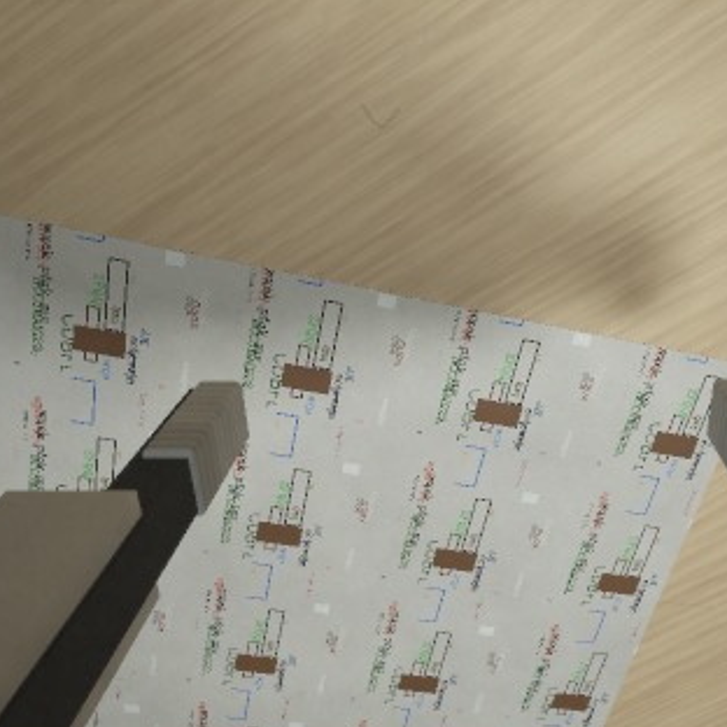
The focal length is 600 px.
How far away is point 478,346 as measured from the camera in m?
0.176

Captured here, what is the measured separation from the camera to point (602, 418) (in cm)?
18.3

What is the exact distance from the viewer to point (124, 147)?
16.0 centimetres

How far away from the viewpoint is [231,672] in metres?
0.249

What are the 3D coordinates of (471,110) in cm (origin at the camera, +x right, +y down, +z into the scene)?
(2.7, -6.5, 14.4)

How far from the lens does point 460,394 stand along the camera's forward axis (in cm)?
18.5

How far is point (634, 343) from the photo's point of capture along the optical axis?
0.170 metres

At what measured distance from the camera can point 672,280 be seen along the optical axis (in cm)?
15.9

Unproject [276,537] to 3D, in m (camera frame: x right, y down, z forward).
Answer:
(-0.026, 0.053, 0.218)

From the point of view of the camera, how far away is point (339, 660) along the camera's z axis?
0.242 metres

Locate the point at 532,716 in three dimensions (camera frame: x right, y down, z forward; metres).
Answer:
(0.066, 0.131, 0.249)

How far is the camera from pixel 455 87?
0.141 m
